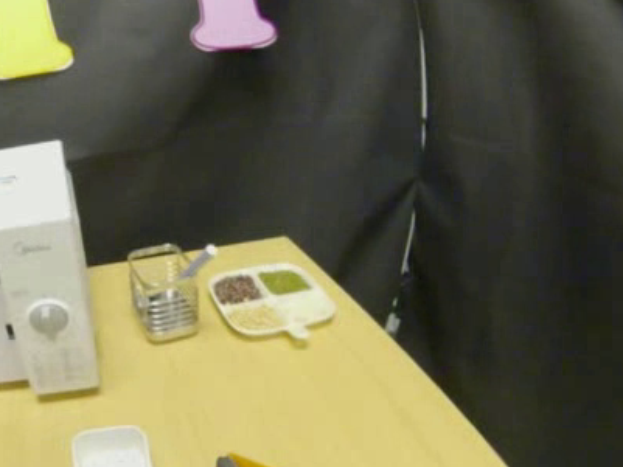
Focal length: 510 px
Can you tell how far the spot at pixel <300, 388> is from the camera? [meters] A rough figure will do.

0.55 metres

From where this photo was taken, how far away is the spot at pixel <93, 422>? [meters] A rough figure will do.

0.46 metres

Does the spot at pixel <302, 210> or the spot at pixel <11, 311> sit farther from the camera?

the spot at pixel <302, 210>

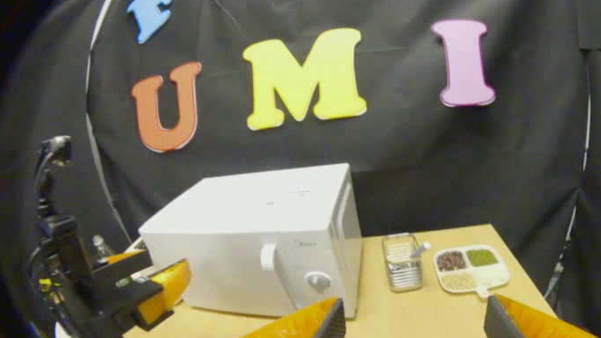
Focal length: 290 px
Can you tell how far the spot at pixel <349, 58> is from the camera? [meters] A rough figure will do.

0.74 metres

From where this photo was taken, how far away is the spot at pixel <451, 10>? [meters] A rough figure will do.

0.60 metres

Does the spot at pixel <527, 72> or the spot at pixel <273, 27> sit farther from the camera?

the spot at pixel <273, 27>

